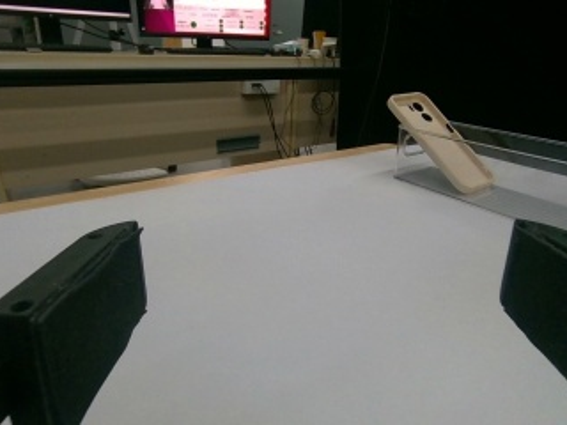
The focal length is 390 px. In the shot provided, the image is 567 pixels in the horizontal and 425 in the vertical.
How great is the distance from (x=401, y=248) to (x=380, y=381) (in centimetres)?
16.3

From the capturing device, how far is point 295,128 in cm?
184.5

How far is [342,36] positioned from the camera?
161.6 cm

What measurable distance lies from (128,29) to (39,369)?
7.305 feet

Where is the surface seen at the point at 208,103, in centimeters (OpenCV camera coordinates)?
(-30.8, -44.6, 157.0)

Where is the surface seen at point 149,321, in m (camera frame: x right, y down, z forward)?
(-0.086, 0.070, 0.247)

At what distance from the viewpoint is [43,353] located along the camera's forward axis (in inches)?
2.16

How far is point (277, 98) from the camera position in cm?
173.2

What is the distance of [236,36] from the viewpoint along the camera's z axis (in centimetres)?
184.3

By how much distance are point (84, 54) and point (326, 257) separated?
132.2cm

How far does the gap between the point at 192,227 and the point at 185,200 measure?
0.238ft

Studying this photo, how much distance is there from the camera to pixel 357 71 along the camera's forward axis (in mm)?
1616

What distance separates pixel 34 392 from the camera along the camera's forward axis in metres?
0.055

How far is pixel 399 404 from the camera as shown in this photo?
19.5 cm

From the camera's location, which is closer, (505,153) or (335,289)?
(335,289)

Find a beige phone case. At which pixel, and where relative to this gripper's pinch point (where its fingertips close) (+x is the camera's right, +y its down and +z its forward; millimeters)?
(440, 140), offset (195, -101, 386)

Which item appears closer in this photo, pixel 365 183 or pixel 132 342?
pixel 132 342

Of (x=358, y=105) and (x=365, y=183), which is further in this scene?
(x=358, y=105)
